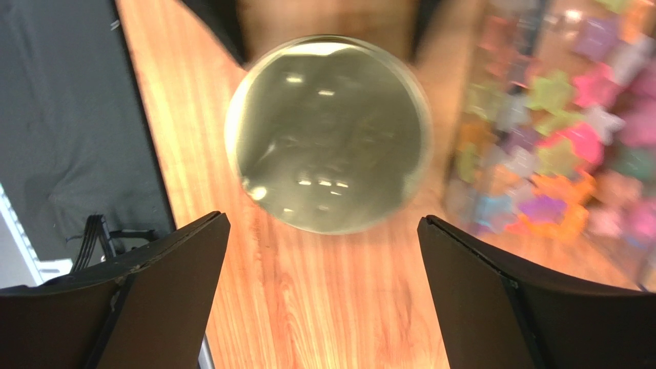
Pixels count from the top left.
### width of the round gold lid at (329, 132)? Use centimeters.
8

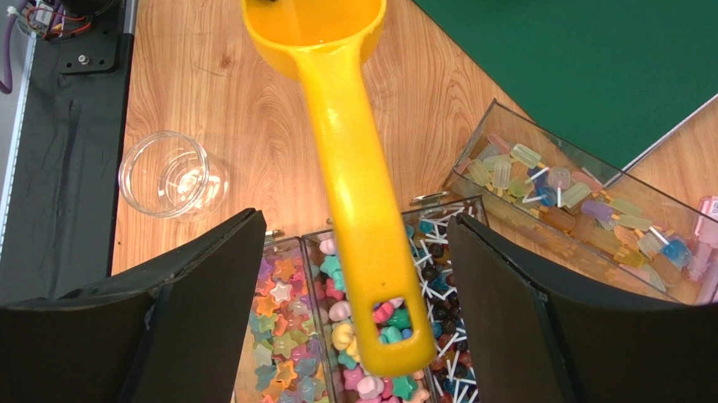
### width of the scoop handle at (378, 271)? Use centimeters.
2

